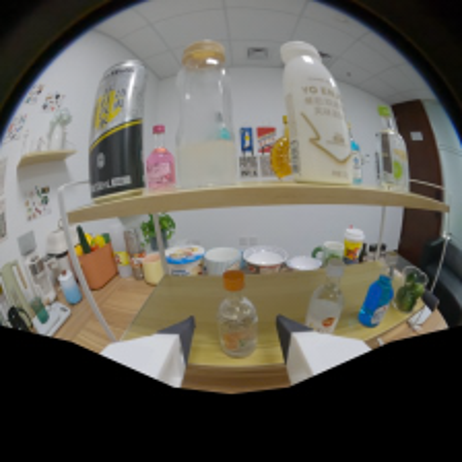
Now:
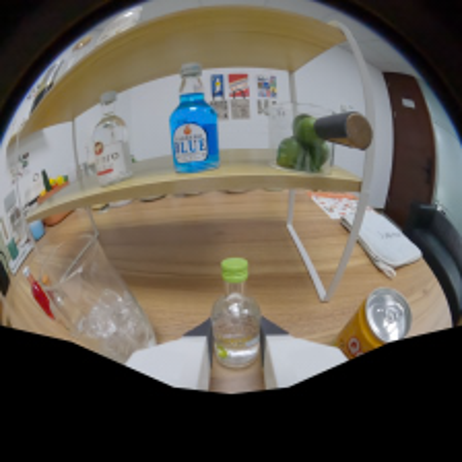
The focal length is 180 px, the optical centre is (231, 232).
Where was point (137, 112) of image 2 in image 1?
hidden
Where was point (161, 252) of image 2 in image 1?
hidden
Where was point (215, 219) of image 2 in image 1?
hidden
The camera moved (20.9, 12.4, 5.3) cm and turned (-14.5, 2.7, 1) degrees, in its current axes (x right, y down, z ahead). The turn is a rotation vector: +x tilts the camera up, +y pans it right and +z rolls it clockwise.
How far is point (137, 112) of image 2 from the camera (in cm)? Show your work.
In image 1: hidden, so can't triangulate
Estimated depth ≈ 145.8 cm
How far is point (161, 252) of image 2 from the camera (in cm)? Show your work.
In image 1: hidden, so can't triangulate
Estimated depth ≈ 30.8 cm
